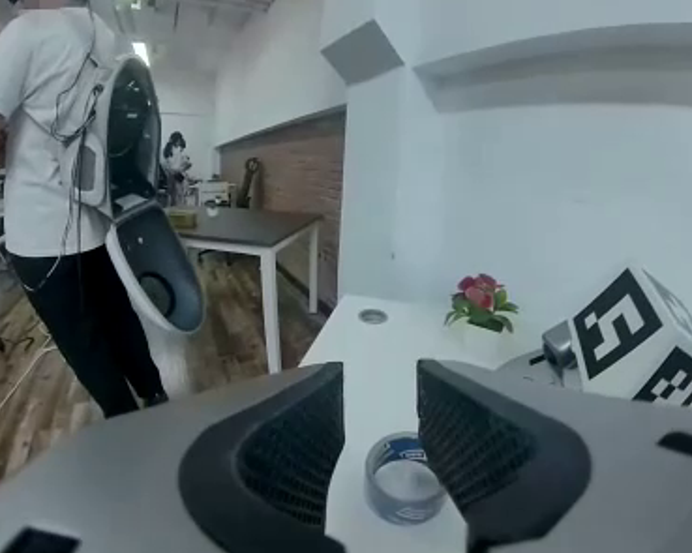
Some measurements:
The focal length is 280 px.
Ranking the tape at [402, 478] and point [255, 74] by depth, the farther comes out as point [255, 74].
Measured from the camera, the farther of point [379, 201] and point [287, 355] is point [287, 355].
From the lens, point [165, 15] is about 2.18 m away.
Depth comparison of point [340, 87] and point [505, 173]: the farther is point [340, 87].
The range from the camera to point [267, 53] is 2.22 m.
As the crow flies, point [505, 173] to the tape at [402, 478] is 0.90 m.
